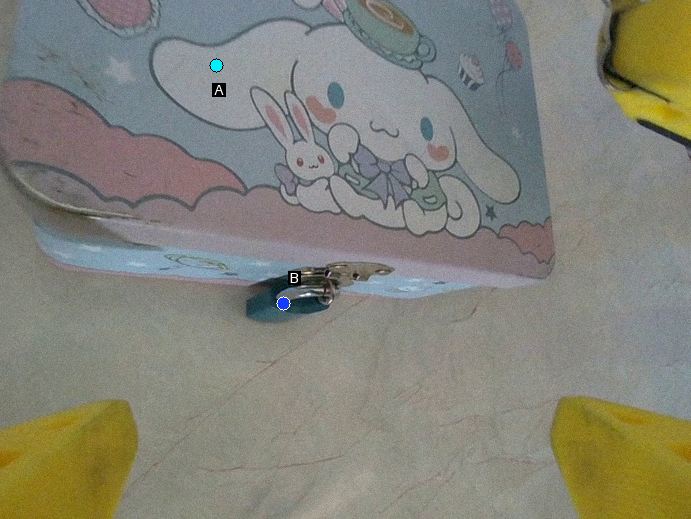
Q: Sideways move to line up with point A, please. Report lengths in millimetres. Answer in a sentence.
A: The lateral move that lines the hand up with point A is 30 mm to the left.
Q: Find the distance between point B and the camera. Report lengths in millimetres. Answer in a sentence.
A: Along the camera's viewing axis, point B is 147 mm out.
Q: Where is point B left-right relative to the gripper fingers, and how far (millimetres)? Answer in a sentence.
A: The lateral shift required before the jaws line up with point B is 20 mm to the left.
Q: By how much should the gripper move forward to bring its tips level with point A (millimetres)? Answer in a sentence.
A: Ignoring sideways offset, point A is ahead of the fingertips along the gripper's pointing direction by 44 mm.
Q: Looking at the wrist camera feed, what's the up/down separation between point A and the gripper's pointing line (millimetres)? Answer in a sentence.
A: The gripper's vertical error to point A, expressed in its own frame, is 70 mm up.
